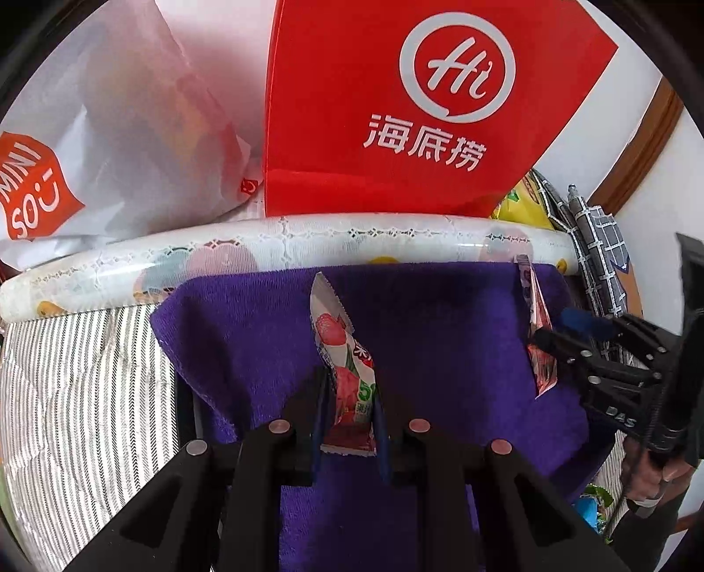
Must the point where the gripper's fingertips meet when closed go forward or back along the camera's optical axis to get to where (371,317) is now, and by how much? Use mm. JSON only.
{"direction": "forward", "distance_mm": 44}

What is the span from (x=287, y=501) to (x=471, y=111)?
10.38 inches

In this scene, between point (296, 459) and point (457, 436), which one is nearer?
point (296, 459)

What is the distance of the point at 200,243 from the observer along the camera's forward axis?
0.132 metres

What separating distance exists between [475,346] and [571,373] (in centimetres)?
12.9

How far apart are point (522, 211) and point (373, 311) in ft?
0.745

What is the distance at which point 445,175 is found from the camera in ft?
0.613

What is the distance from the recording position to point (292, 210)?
19.9 centimetres

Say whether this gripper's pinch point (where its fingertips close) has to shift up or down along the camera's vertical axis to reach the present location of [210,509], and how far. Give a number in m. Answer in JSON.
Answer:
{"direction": "down", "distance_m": 0.019}

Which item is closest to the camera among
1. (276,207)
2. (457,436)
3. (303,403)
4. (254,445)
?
(254,445)

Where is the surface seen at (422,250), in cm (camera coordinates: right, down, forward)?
(5.0, -3.7, 17.4)

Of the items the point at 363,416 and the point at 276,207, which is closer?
the point at 363,416

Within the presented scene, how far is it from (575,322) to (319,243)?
217 millimetres

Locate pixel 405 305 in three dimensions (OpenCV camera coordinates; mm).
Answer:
(39, -1, 182)

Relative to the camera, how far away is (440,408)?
159 millimetres

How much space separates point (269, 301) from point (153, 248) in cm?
7.8

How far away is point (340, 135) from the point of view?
0.150 meters

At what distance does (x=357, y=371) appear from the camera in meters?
0.102

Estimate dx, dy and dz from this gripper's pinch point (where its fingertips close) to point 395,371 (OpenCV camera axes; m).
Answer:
(0.031, 0.006, 0.034)

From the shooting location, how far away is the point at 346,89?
0.120m

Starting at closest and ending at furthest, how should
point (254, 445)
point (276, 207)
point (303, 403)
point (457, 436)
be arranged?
point (254, 445) < point (303, 403) < point (457, 436) < point (276, 207)

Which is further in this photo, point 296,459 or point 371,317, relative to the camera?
point 371,317

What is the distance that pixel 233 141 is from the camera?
0.177m

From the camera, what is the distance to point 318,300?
11.2cm

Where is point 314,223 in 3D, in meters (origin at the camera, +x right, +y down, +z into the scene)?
(-0.019, -0.049, 0.155)

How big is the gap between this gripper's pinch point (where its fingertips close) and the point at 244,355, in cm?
6.1

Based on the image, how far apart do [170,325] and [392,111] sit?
6.95 inches
